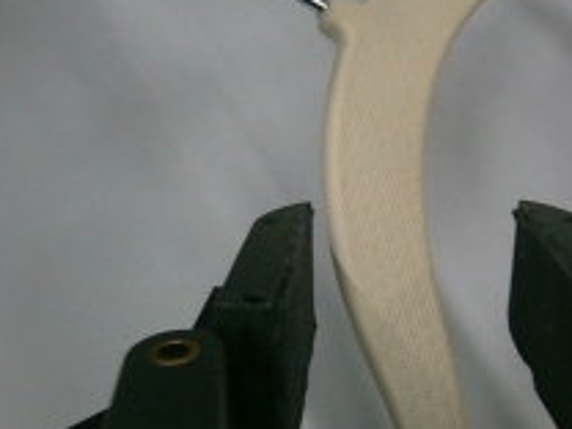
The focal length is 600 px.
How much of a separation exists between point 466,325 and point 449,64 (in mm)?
78

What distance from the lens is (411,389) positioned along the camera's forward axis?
8.8cm

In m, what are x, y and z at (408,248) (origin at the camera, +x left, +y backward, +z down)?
(-0.019, -0.093, 0.005)

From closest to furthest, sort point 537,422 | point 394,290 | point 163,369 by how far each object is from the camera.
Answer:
point 163,369
point 394,290
point 537,422

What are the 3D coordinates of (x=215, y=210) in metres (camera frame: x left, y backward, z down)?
(0.016, -0.149, -0.001)

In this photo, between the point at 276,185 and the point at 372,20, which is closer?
the point at 372,20

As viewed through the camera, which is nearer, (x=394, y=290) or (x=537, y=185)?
(x=394, y=290)

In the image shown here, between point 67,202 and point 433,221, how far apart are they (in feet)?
0.294

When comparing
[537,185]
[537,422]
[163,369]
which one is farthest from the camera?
[537,185]

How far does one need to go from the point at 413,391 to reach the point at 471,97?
9.8cm

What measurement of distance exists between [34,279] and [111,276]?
17 mm

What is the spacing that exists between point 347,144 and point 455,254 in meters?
0.053

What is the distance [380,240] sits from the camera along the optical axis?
0.093 metres

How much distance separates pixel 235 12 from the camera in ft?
0.608

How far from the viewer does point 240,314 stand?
71 mm

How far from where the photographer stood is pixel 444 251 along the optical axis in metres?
0.137

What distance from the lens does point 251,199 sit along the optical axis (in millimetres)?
150

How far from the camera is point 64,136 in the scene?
0.544ft

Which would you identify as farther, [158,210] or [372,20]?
[158,210]

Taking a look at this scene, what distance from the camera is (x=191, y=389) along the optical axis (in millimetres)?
62

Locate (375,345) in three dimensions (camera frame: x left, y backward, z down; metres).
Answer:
(-0.014, -0.089, 0.020)

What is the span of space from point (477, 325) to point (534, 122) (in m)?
0.061

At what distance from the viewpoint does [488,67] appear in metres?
0.165
